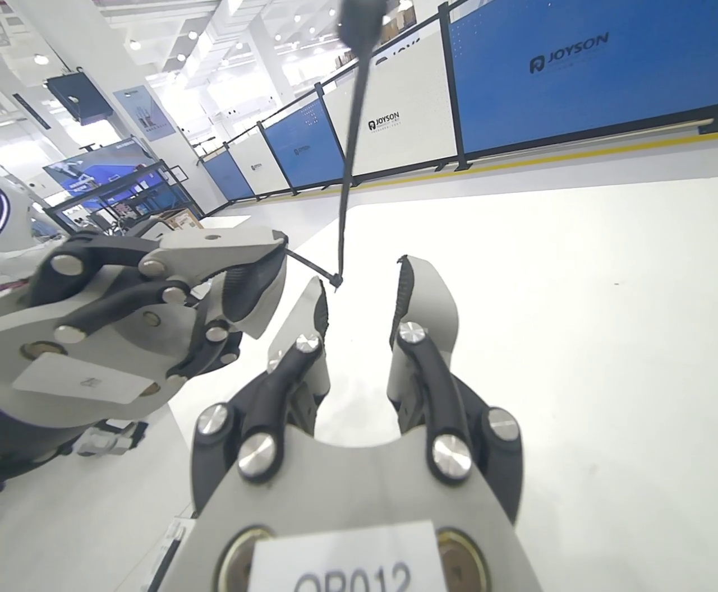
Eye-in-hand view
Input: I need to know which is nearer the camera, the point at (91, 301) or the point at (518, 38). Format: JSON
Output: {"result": "point at (91, 301)"}
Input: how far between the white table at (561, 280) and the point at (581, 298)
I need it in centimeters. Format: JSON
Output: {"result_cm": 3}
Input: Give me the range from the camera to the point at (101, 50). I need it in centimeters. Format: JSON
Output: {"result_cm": 262}
